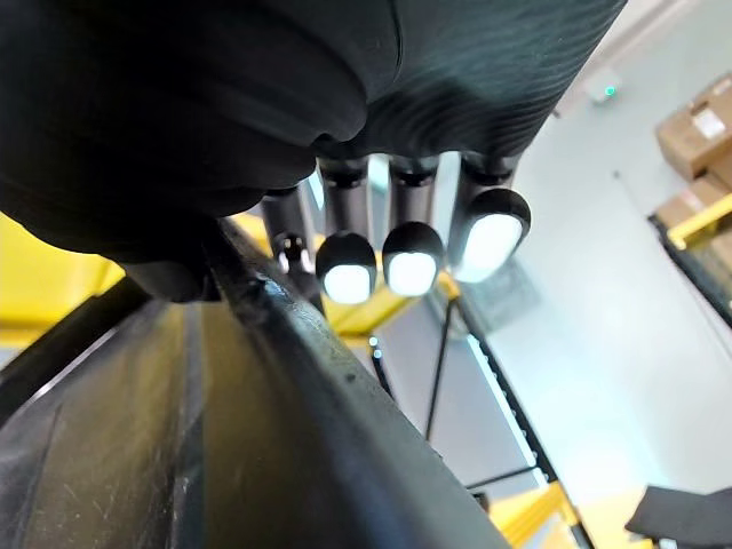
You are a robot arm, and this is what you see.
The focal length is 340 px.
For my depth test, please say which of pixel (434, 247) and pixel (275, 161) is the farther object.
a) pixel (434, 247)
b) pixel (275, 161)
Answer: a
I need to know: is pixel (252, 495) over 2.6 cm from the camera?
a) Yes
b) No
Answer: a
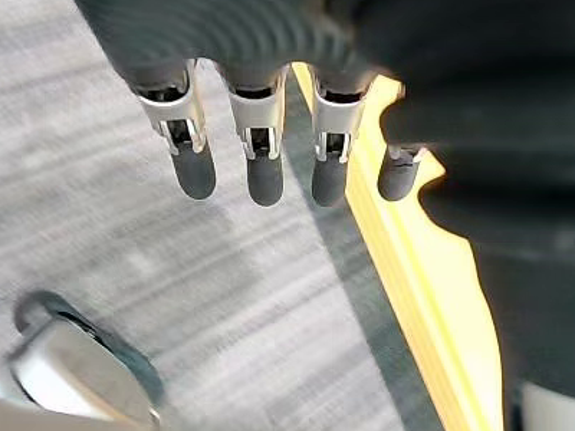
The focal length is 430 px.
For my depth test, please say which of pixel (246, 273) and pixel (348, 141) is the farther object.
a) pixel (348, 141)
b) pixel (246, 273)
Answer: b
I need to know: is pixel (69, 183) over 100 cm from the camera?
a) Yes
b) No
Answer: b
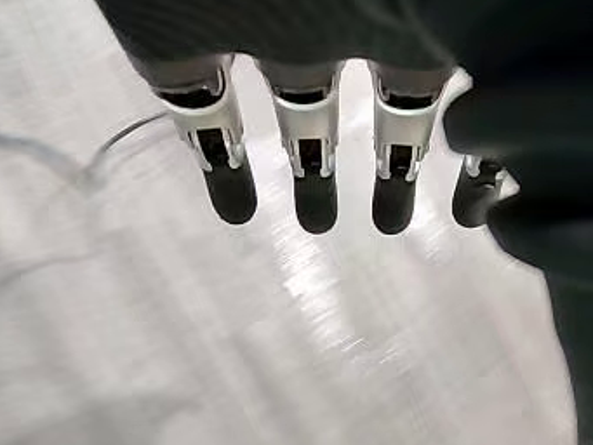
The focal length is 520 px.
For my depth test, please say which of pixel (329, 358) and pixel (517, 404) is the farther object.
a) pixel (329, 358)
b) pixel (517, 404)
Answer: b
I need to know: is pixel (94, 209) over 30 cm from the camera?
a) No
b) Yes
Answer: b
